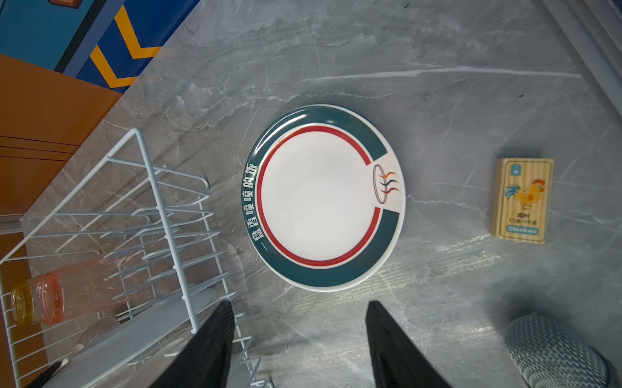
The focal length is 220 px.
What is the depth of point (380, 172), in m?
0.203
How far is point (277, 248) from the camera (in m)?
0.251
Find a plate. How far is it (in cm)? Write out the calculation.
Location: (325, 197)
Edge pixels: (241, 197), (405, 197)
Size in the image = 405 - 241 = 164 px
True size ≈ 17.7 cm
Distance = focal length · true size / size in the image = 220 · 17.7 / 164 = 23.7 cm
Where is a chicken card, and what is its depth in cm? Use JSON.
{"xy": [523, 175], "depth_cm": 16.5}
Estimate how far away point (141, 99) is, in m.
0.386
